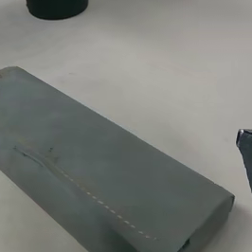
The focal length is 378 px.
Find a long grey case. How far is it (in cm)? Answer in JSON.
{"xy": [91, 183], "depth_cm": 15.4}
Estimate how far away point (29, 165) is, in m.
0.17
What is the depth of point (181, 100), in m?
0.23
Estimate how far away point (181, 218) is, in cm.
13.8
